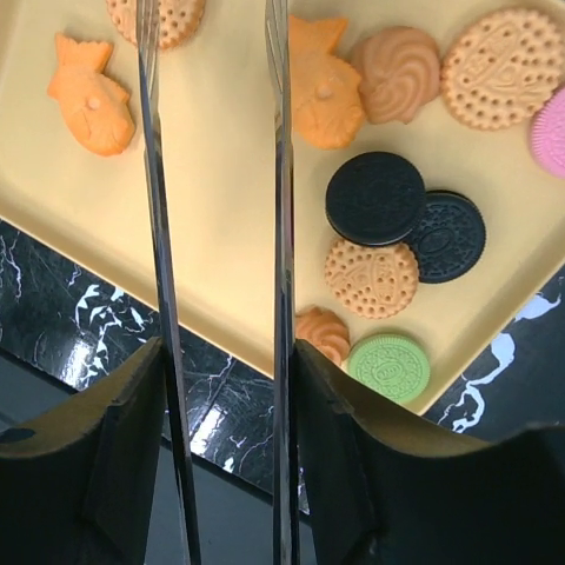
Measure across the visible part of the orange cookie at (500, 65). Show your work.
True size ≈ 4.6 cm
Endpoints: (466, 31), (541, 106)
Size in the image = √((541 - 466)² + (106 - 31)²) = 106 px
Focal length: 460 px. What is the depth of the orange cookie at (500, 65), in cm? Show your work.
Distance = focal length × true size / size in the image = 460 × 4.6 / 106 = 20.0 cm
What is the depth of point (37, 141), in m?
0.262
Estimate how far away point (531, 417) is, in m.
0.263
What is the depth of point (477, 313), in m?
0.244
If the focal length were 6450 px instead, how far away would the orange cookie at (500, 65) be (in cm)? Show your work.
Distance = focal length × true size / size in the image = 6450 × 4.6 / 106 = 279.9 cm
